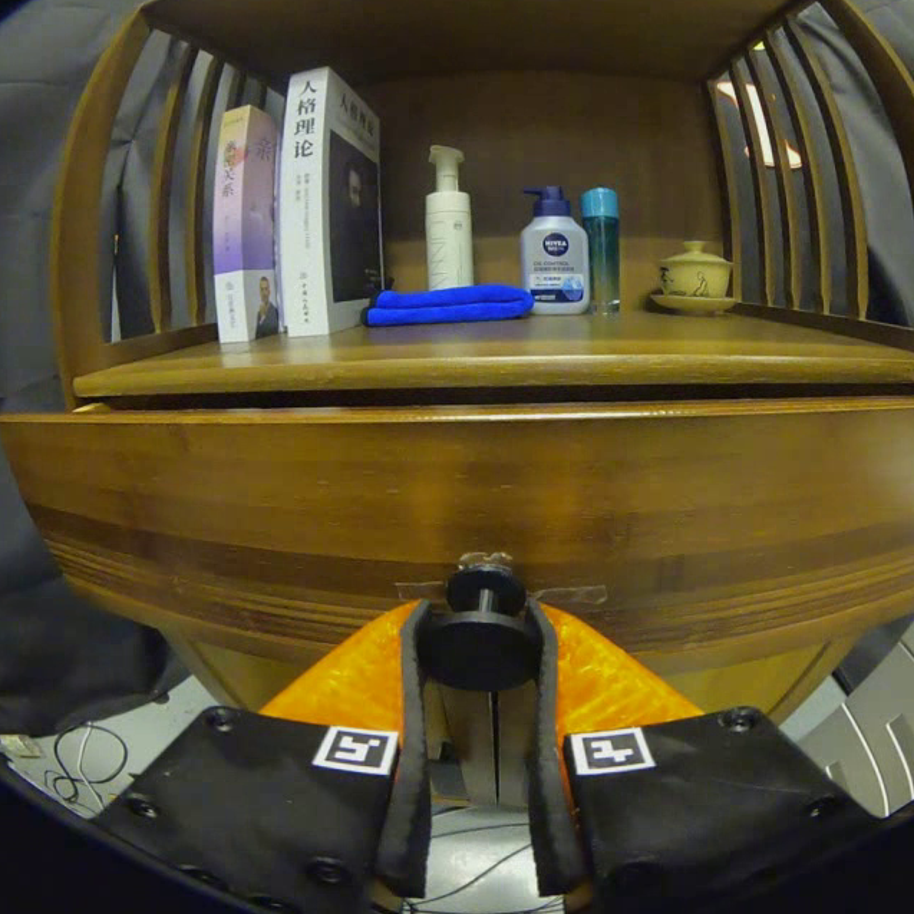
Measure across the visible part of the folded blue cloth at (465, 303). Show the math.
Physical span ≈ 13.4 cm
Edges: (368, 309), (533, 300)
Span in pixels = sqrt((533 - 368)^2 + (309 - 300)^2) = 165 px
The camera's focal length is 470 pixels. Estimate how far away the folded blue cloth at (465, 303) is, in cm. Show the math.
Distance = focal length * physical span / span in pixels = 470 * 13.4 / 165 = 38.2 cm
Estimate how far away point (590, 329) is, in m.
0.295
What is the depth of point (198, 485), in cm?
15.1
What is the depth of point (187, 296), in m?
0.345
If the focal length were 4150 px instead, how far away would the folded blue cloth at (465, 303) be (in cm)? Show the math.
Distance = focal length * physical span / span in pixels = 4150 * 13.4 / 165 = 337.0 cm
